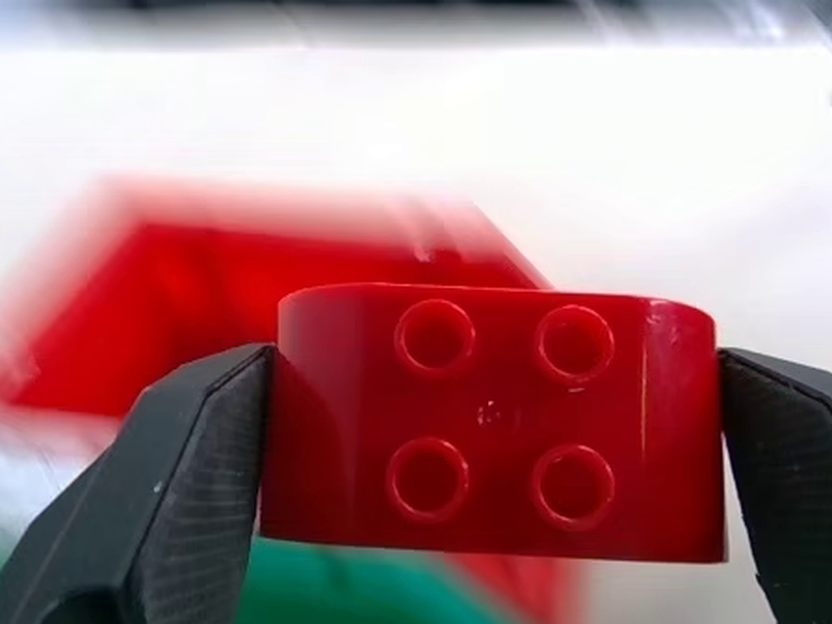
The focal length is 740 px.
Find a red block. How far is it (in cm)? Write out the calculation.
Location: (457, 420)
Edges: (272, 409), (719, 431)
Apparent span = sqrt((719 - 272)^2 + (431 - 409)^2) = 448 px
Physical span ≈ 5.7 cm
Distance from the camera = focal length * physical span / apparent span = 740 * 5.7 / 448 = 9.4 cm
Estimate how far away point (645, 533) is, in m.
0.09
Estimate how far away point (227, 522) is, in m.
0.08
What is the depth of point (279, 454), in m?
0.09
